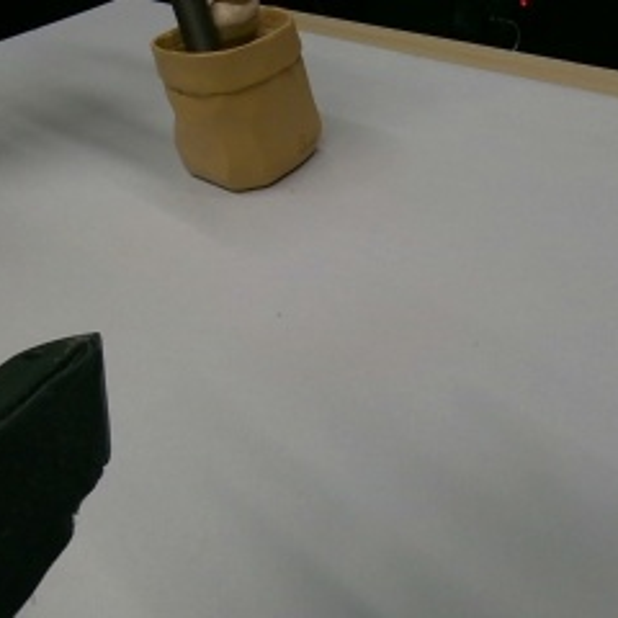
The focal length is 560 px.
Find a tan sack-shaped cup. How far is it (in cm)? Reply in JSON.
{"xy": [238, 106], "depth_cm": 28.3}
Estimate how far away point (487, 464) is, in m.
0.18
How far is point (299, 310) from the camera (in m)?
0.24
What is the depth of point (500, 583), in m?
0.15
